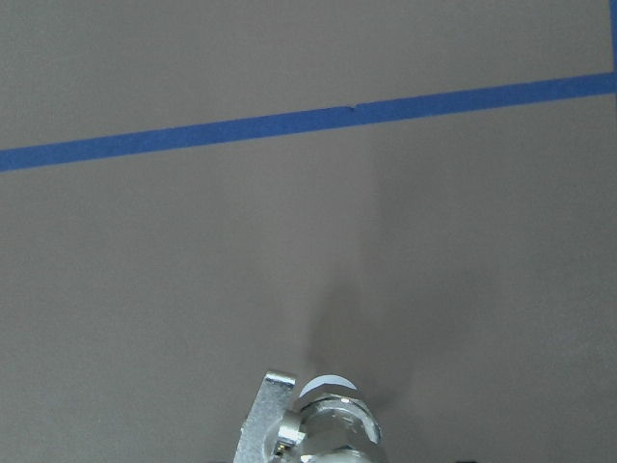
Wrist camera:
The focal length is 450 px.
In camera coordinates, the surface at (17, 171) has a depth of 21.8 centimeters.
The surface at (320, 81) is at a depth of 21.7 centimeters.
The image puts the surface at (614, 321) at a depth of 23.2 centimeters.
